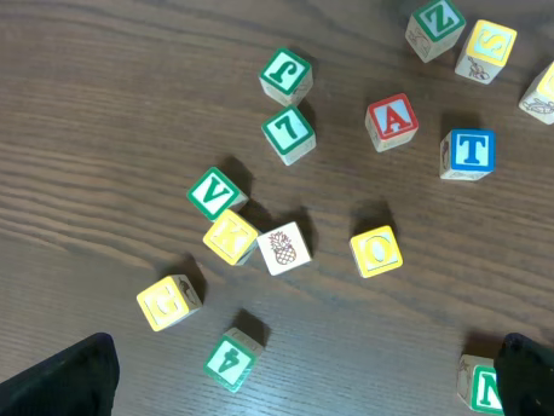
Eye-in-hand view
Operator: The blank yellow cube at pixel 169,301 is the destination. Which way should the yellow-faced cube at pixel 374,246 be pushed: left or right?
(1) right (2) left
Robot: 2
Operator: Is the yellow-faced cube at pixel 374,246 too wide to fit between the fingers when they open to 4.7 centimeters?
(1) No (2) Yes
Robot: 1
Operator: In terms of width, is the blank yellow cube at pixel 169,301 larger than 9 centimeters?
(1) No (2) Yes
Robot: 1
